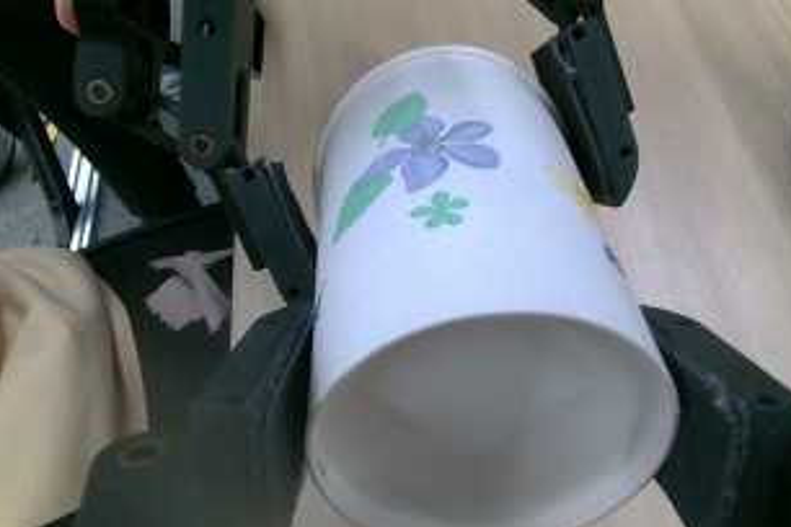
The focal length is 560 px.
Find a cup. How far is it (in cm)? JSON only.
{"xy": [492, 432], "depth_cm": 7.3}
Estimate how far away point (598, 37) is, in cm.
12.0
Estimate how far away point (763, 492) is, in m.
0.068
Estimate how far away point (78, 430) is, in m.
0.245
